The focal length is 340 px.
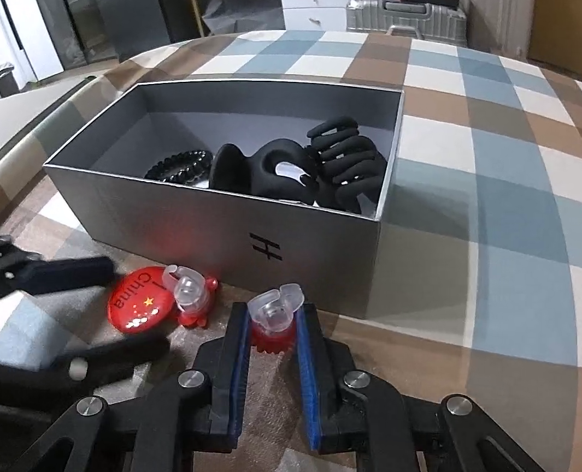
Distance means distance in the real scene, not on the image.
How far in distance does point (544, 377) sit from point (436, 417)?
0.096 m

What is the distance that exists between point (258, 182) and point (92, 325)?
0.119m

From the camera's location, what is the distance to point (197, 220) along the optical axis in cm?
13.3

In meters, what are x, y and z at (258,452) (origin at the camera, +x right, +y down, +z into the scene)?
(-0.012, 0.086, 0.113)

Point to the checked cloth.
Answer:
(539, 229)

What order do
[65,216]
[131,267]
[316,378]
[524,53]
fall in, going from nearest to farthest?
1. [316,378]
2. [131,267]
3. [65,216]
4. [524,53]

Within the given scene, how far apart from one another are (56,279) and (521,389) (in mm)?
228

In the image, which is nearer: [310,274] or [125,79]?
[310,274]

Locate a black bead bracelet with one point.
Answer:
[178,167]

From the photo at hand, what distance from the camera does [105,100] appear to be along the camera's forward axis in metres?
0.333

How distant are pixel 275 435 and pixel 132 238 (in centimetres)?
12.4

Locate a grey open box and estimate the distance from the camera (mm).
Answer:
[211, 224], 132 mm

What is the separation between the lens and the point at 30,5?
5.162 feet

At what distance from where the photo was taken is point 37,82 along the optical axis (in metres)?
2.229

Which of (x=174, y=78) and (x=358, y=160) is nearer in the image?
(x=358, y=160)

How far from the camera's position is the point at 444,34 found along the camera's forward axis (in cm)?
99.8

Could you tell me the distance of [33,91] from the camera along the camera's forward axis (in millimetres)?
358

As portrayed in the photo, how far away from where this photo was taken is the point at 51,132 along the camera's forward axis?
27.6 centimetres

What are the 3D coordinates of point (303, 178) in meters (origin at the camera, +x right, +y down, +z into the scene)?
(0.005, -0.026, 0.148)

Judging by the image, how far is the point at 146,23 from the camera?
5.089 ft
